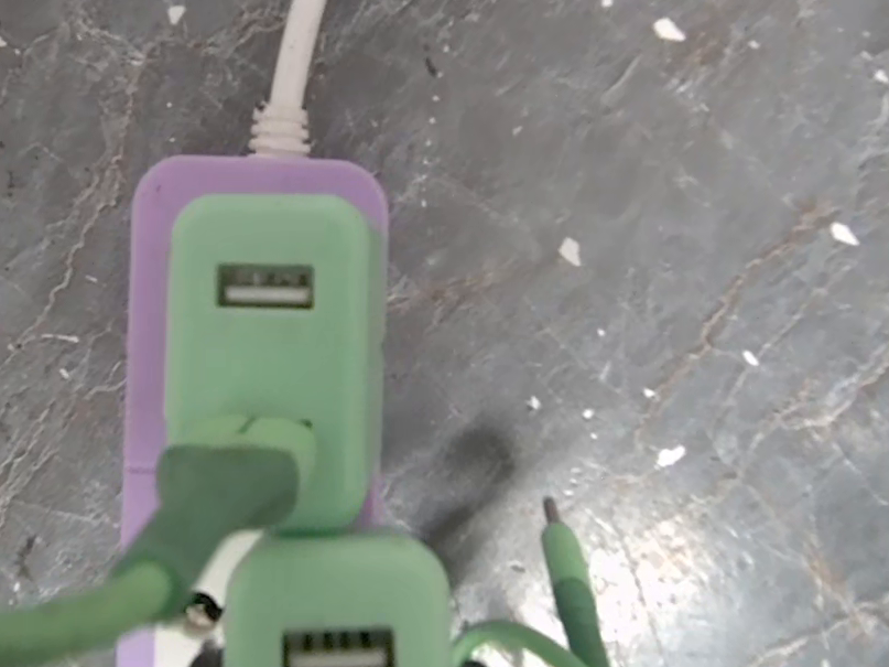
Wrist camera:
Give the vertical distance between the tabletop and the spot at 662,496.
0.0 cm
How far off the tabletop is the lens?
16.8 cm
